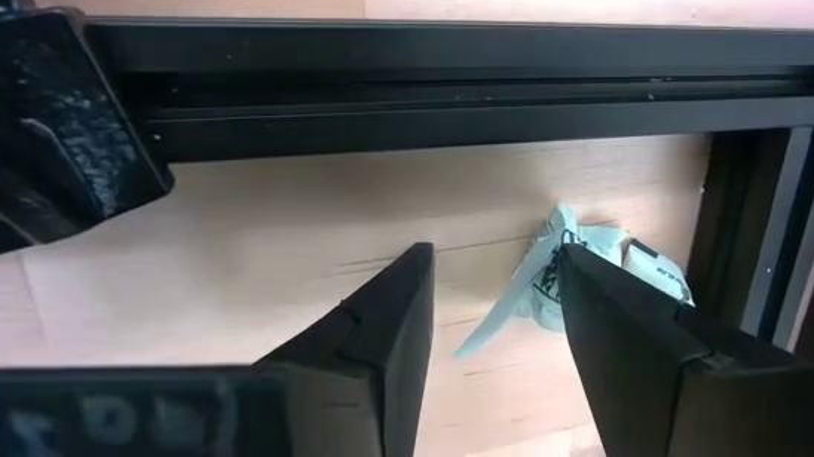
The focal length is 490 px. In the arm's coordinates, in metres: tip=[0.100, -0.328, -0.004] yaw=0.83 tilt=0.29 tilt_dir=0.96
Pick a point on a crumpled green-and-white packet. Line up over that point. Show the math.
Crumpled green-and-white packet: at (535, 303)
Spot straight below the gripper: (495, 257)
Error right in the image ≈ 0.011 m
Error up in the image ≈ -0.014 m
Image right, in the arm's axes = (cos(yaw), sin(yaw)) = (cos(0.83), sin(0.83)) = (0.675, 0.738)
Image up, in the arm's axes = (-sin(yaw), cos(yaw)) = (-0.738, 0.675)
Move = error right × image right + error up × image up = 0.011 × (0.675, 0.738) + (-0.014) × (-0.738, 0.675) = (0.018, -0.001) m
New position = tip + move = (0.100, -0.328) + (0.018, -0.001) = (0.118, -0.329) m
Distance to move = √(0.018² + (-0.001)²) = 0.018 m
Lined up to begin with (within 0.02 m)? 0.018 < 0.02, so yes
